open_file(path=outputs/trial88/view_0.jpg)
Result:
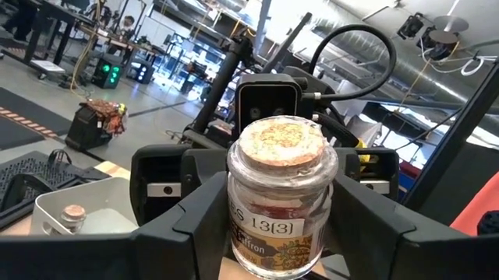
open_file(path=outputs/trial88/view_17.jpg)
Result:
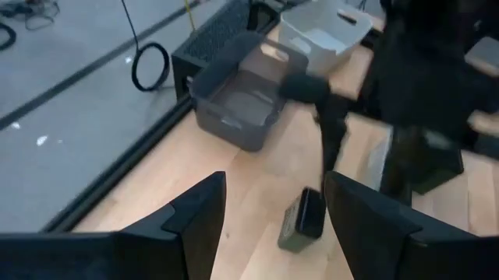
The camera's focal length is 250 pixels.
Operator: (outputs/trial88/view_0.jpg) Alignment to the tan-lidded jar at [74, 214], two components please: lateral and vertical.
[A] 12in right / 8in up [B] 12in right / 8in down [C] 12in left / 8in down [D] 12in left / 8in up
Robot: C
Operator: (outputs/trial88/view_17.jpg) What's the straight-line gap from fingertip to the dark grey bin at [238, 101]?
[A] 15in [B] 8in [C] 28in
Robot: A
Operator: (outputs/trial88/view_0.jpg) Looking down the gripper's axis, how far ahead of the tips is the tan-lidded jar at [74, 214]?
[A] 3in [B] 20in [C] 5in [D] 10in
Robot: D
